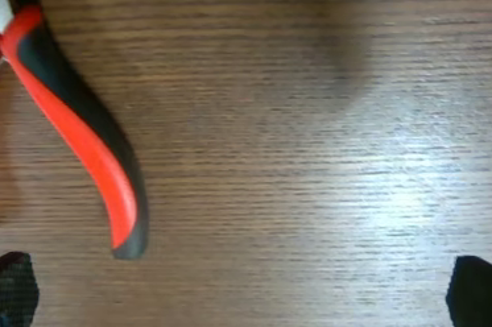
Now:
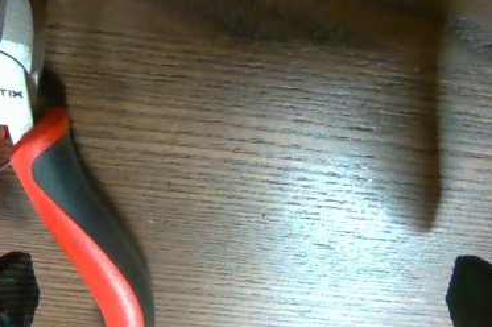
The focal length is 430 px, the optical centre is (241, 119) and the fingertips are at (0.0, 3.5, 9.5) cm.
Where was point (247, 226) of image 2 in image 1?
[209, 100]
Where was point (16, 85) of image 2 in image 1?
out of view
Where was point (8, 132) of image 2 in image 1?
out of view
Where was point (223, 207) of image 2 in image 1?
[184, 84]
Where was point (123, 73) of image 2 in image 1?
out of view
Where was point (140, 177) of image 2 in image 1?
[111, 65]
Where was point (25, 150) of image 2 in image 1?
[11, 37]
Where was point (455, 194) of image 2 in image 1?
[377, 41]
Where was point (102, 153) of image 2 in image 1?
[77, 48]
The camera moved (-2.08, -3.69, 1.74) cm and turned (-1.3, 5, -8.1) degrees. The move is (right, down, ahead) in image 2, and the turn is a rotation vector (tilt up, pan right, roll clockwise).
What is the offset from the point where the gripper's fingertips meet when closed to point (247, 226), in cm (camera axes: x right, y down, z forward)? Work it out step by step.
In image 1: (209, 100)
Lens distortion: small
Without the rotation = (209, 100) rotated by (1.3, -5, 8.1) degrees = (175, 83)
Parallax in y = 83 - 226 = -143 px
Pixels from centre = 83 - 119 = -36 px
Depth = (focal length * move down - pixels from centre * move ahead) / parallax = (430 * (-3.69) - (-36) * 1.74) / (-143) = (-1586.7 - (-62.64)) / (-143) = -1524.06 / (-143) = 10.7 cm
Right of the camera = (x - centre x) * depth / focal length = (247 - 241) * 10.7 / 430 = 0.1 cm
Down from the camera = (y - centre y) * depth / focal length = (226 - 119) * 10.7 / 430 = 2.7 cm
Offset = (right, down, depth) - fingertips = (0.1, 2.7, 10.7) - (0.0, 3.5, 9.5) = (0.1, -0.8, 1.2) cm
Between the fingers? maybe
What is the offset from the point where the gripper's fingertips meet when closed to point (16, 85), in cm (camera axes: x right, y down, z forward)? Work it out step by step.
In image 1: out of view, so can't triangulate
Depth by eye ~ 7.7 cm
Right of the camera = (x - centre x) * depth / focal length = (16 - 241) * 7.7 / 430 = -4.0 cm
Down from the camera = (y - centre y) * depth / focal length = (85 - 119) * 7.7 / 430 = -0.6 cm
Offset = (right, down, depth) - fingertips = (-4.0, -0.6, 7.7) - (0.0, 3.5, 9.5) = (-4.0, -4.1, -1.8) cm
Between the fingers? no
